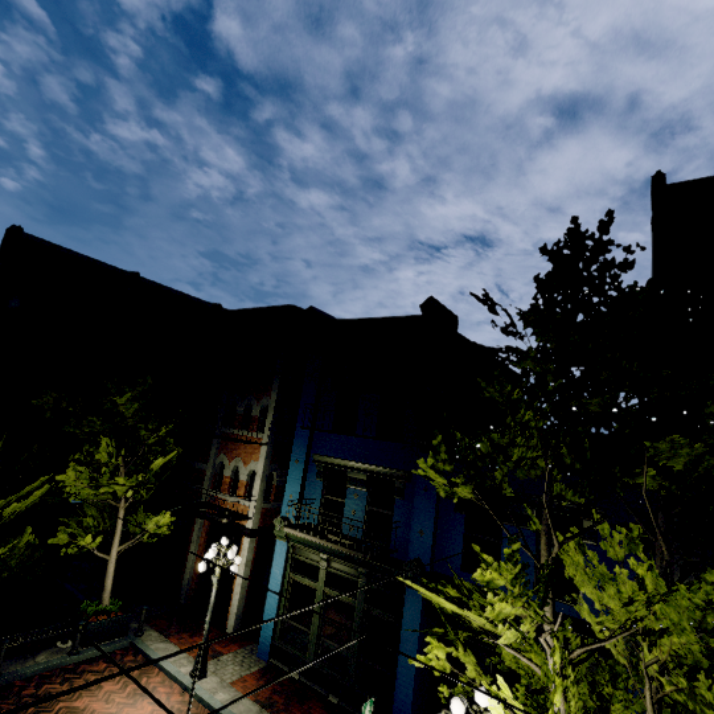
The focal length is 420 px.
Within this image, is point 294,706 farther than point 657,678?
Yes

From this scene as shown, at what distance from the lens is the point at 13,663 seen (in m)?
12.2

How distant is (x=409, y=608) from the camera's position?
11.4 m

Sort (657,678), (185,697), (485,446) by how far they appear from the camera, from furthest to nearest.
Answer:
(185,697)
(485,446)
(657,678)

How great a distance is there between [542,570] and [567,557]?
161cm

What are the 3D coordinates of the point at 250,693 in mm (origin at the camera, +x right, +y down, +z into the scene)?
(-913, 2898, 3838)

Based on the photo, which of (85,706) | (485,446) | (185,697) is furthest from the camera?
(185,697)

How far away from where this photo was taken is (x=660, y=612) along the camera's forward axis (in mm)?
5267

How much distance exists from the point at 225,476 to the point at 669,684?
15.2m

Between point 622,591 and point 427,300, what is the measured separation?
837cm

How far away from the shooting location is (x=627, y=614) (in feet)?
19.1

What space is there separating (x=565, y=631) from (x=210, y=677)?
9960 mm

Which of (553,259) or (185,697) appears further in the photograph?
(185,697)

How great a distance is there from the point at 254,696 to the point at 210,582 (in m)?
5.52

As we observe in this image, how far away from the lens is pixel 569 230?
663 cm

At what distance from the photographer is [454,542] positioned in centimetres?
1136

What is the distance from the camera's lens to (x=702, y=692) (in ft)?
16.4

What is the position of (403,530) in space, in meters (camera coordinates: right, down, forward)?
(1.37, 4.91, 12.28)

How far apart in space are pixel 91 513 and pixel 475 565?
463 inches

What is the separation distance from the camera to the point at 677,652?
210 inches

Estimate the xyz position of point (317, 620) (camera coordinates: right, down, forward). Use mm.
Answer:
(-1140, 7860, 13127)

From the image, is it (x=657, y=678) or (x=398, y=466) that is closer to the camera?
(x=657, y=678)

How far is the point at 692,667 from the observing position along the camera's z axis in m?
5.01
